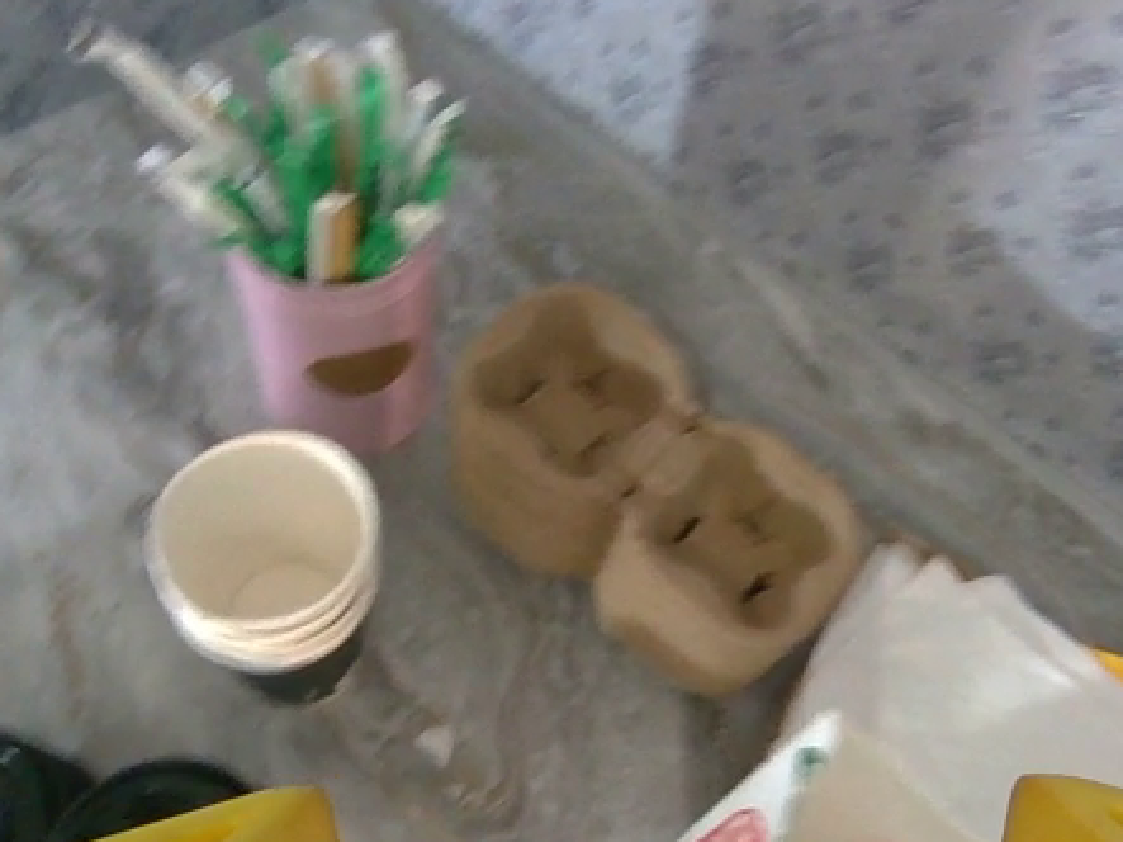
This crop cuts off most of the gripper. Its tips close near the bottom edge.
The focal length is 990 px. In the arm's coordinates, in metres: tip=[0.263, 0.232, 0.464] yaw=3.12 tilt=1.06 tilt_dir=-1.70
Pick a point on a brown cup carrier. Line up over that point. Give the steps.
Brown cup carrier: at (718, 549)
Going straight down, the gripper lands: below the picture
Error right in the picture: about 0.092 m
Error up in the picture: about 0.230 m
Picture right, in the arm's axes = (cos(yaw), sin(yaw)) = (cos(3.12), sin(3.12)) = (-1.000, 0.022)
Picture up, in the arm's axes = (-sin(yaw), cos(yaw)) = (-0.022, -1.000)
Move = error right * picture right + error up * picture up = 0.092 * (-1.000, 0.022) + 0.230 * (-0.022, -1.000) = (-0.097, -0.228) m
Goal = tip + move = (0.263, 0.232) + (-0.097, -0.228) = (0.166, 0.004) m
Distance to move = sqrt((-0.097)^2 + (-0.228)^2) = 0.248 m
Already lined up (within 0.02 m)? 0.248 >= 0.02, so no
